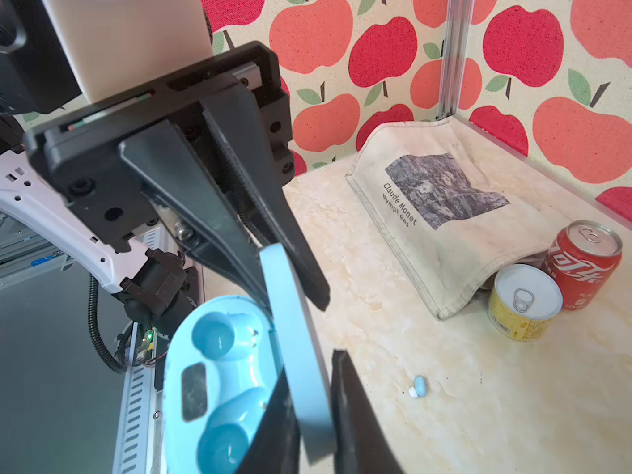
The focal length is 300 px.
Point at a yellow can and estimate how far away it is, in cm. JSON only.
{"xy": [524, 306], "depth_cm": 38.2}
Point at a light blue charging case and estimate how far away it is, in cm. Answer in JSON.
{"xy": [208, 371], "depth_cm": 9.4}
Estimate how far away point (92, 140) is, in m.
0.103
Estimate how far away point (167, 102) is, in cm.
11.2
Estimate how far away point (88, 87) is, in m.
0.114
